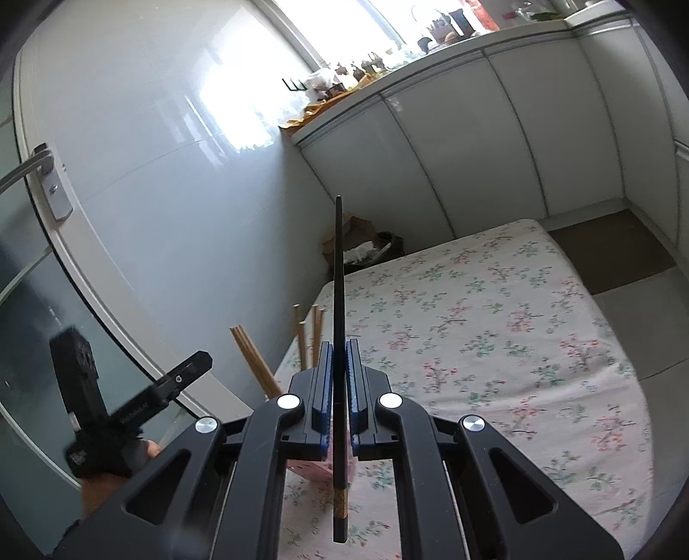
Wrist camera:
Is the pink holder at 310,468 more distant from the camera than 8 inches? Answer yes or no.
Yes.

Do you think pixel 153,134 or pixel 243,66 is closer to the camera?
Pixel 153,134 is closer.

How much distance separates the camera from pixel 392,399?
Roughly 3.1 inches.

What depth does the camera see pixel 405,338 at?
I'd say 16.9 inches.

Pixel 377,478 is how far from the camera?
Somewhere near 10.0 inches.

